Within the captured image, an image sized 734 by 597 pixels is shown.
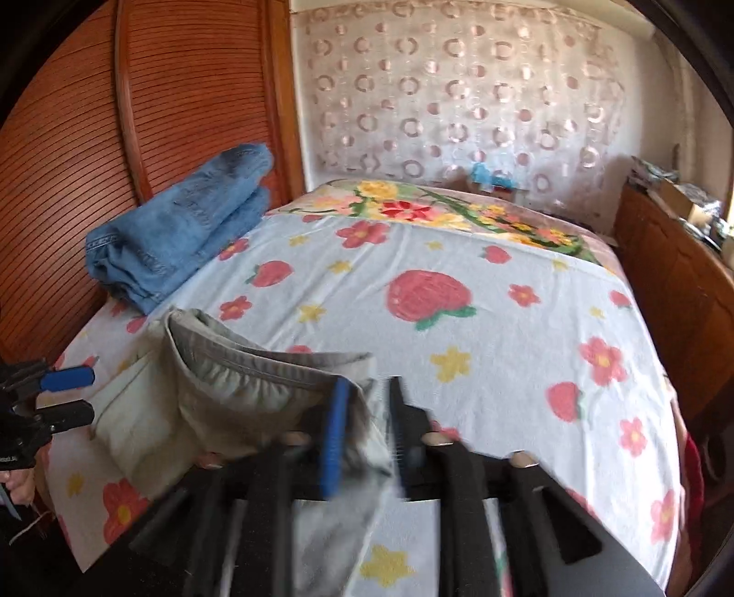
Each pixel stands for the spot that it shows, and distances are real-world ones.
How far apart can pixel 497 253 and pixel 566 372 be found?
182 mm

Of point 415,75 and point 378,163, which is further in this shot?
point 378,163

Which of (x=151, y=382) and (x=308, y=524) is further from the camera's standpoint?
(x=151, y=382)

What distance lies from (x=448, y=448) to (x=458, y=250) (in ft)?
0.967

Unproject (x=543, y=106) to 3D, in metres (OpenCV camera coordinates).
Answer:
(1.089, -1.260, 1.118)

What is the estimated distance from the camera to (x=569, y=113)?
1.049m

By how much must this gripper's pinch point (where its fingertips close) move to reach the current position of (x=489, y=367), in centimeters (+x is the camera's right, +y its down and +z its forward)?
(9.3, 0.0, 6.8)

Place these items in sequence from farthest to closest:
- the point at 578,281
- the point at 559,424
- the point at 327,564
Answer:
1. the point at 578,281
2. the point at 559,424
3. the point at 327,564

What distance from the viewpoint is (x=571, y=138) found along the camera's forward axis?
45.12 inches

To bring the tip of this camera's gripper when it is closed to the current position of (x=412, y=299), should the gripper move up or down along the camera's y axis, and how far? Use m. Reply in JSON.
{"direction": "up", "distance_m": 0.053}

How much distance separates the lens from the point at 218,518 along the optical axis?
0.174 ft

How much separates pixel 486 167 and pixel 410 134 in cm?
54.4

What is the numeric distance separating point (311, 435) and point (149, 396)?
160mm

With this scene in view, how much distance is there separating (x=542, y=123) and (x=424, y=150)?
0.822 meters

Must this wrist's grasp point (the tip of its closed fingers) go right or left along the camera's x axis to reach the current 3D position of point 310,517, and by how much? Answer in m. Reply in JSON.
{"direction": "left", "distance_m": 0.028}

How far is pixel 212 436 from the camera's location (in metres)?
0.157

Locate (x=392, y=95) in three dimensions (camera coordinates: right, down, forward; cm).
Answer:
(20.7, -144.3, 147.2)

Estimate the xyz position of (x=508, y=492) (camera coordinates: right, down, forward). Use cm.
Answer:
(4.0, 4.7, 6.1)

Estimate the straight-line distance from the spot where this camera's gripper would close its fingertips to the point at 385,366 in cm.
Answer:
7.9

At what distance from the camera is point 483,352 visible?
0.686 ft

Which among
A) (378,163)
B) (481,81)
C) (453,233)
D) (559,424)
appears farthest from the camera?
(378,163)

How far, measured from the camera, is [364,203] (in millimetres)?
1099

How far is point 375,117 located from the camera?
162.1cm

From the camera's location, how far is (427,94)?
54.68 inches

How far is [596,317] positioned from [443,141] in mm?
1781

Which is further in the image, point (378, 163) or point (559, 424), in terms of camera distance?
point (378, 163)

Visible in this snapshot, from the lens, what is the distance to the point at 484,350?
8.26 inches
